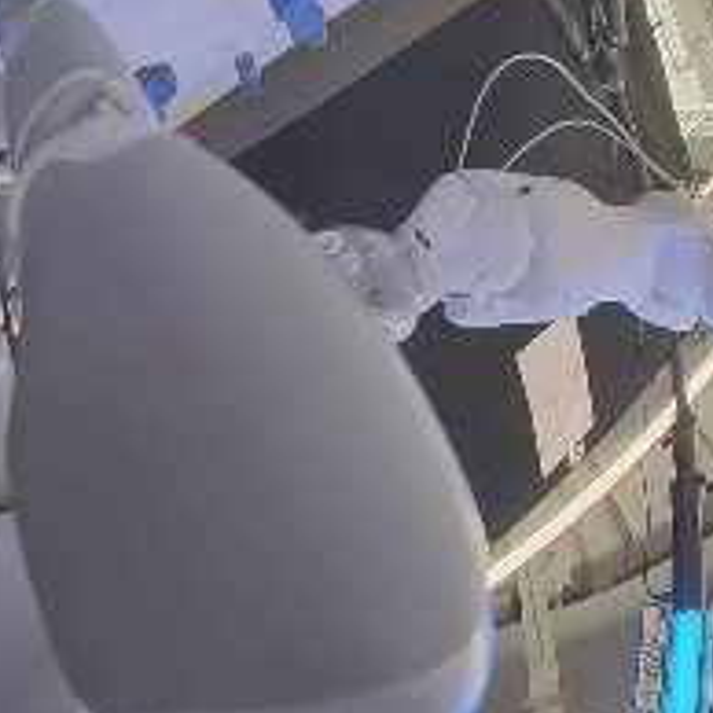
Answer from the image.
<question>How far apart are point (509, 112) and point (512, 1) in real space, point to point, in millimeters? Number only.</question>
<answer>144</answer>
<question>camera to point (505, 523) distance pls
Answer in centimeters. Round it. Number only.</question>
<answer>135</answer>
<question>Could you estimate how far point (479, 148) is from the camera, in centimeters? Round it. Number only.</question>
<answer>84</answer>
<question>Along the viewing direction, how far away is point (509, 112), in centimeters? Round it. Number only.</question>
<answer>82</answer>
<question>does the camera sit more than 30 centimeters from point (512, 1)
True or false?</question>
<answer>true</answer>
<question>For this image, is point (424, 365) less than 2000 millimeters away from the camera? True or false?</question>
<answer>true</answer>
